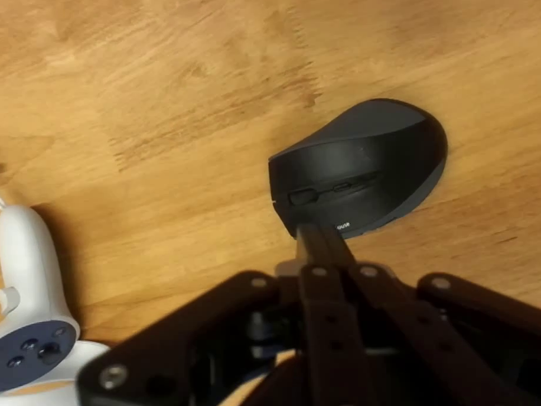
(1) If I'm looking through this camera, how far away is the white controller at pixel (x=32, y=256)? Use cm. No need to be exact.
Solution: Around 26 cm.
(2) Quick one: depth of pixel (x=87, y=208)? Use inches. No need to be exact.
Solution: Around 11 in.
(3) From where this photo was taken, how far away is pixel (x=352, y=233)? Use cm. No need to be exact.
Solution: Around 25 cm.
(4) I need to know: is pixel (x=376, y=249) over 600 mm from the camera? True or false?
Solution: False.
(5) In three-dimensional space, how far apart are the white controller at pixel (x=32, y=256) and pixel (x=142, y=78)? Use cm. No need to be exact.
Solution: Around 13 cm.
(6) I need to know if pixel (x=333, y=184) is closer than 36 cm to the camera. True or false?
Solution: True.
